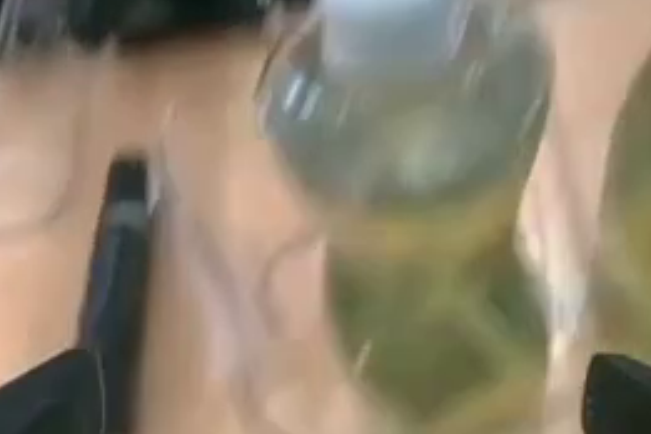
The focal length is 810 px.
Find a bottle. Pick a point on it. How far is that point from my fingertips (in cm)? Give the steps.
Where the fingertips would meet: pixel (346, 409), depth ≈ 10.9 cm
Bottle: pixel (402, 98), depth ≈ 18.4 cm
Ahead = object depth - fingertip depth = 18.4 - 10.9 = 7.5 cm
Right of the fingertips ≈ 2.0 cm
Down from the fingertips ≈ -5.8 cm
Distance = √(ahead² + right² + down²) = √(7.5² + 2.0² + (-5.8)²) = 9.7 cm
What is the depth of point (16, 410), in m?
0.085
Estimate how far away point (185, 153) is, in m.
0.473
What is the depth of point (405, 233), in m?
0.208
